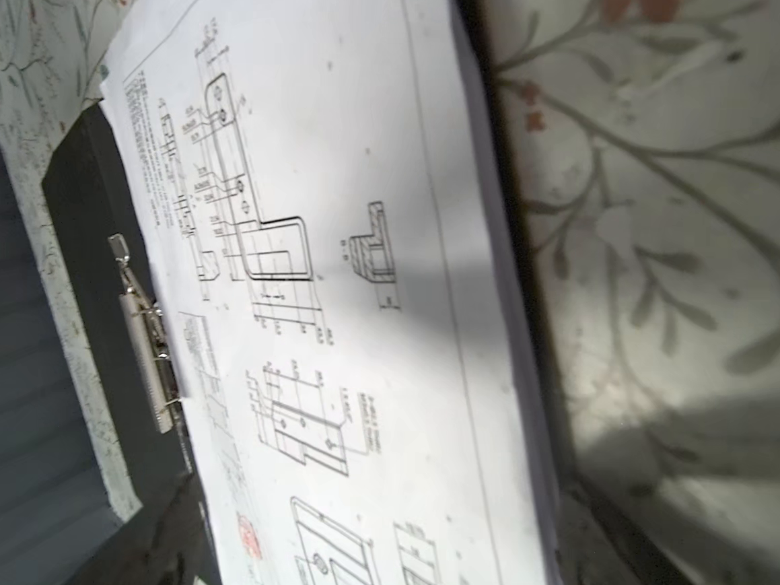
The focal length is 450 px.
the diagram sheet at (285,91) position wrt fingertips: left by 1 in, up by 3 in and forward by 3 in
